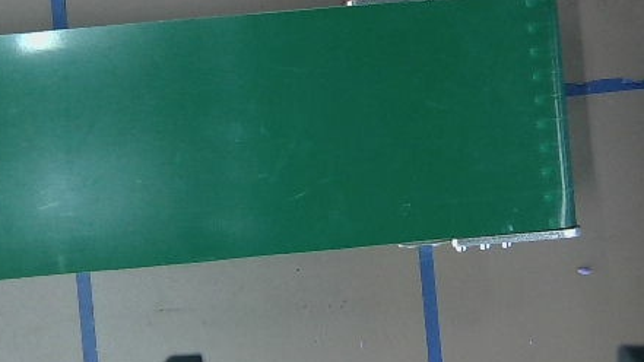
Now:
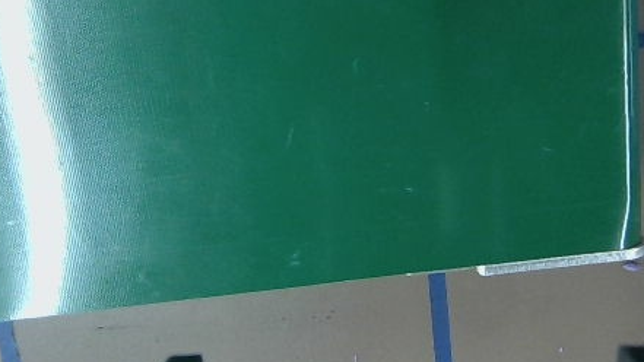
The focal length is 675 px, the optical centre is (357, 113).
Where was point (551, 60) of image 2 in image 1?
[501, 88]
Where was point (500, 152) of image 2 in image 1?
[466, 154]
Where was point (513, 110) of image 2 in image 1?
[475, 123]
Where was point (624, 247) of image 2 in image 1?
[563, 229]
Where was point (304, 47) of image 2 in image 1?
[327, 75]
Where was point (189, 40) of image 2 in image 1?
[248, 69]
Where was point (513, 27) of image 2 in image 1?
[473, 64]
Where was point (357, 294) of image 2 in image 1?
[363, 287]
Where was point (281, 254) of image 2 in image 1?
[306, 226]
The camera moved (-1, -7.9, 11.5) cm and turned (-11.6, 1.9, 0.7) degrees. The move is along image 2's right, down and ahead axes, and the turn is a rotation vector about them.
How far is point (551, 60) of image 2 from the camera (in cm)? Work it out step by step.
In image 1: (501, 88)
Lens distortion: small
Without the rotation = (501, 88) rotated by (11.6, -1.9, -0.7) degrees = (480, -53)
Disparity in y = -53 - 60 = -113 px
Pixels from centre = -53 - 113 = -166 px
Depth = (focal length · move down - pixels from centre · move ahead) / disparity = (675 · (-7.9) - (-166) · 11.5) / (-113) = (-5332.5 - (-1909)) / (-113) = -3423.5 / (-113) = 30.3 cm
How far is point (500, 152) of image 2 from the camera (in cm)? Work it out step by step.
In image 1: (466, 154)
Lens distortion: small
Without the rotation = (466, 154) rotated by (11.6, -1.9, -0.7) degrees = (444, 16)
Disparity in y = 16 - 152 = -136 px
Pixels from centre = 16 - 113 = -97 px
Depth = (focal length · move down - pixels from centre · move ahead) / disparity = (675 · (-7.9) - (-97) · 11.5) / (-136) = (-5332.5 - (-1115.5)) / (-136) = -4217 / (-136) = 31.0 cm
